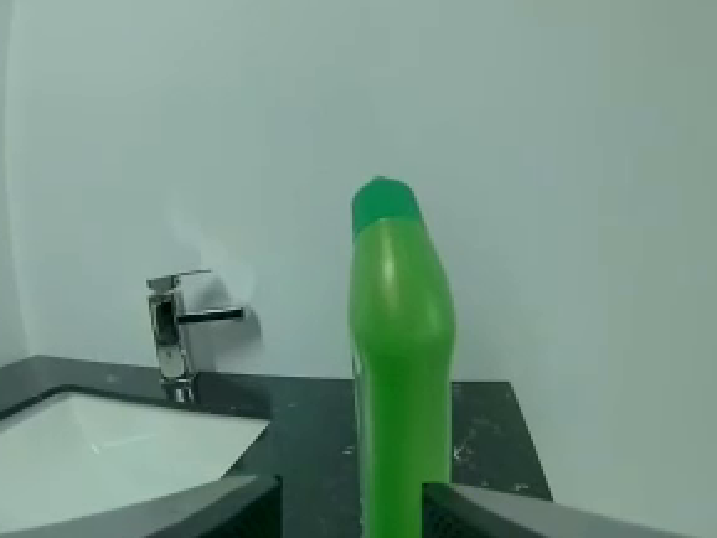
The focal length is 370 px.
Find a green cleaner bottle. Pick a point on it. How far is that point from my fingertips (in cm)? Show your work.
Where the fingertips would meet: pixel (330, 477), depth: about 10.7 cm
Green cleaner bottle: pixel (400, 303), depth: about 13.0 cm
Ahead = object depth - fingertip depth = 13.0 - 10.7 = 2.3 cm
Right of the fingertips: about 2.3 cm
Down from the fingertips: about -5.2 cm
Distance = sqrt(ahead^2 + right^2 + down^2) = sqrt(2.3^2 + 2.3^2 + (-5.2)^2) = 6.1 cm
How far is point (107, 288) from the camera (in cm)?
62.6
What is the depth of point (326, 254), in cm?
52.3
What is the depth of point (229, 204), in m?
0.541
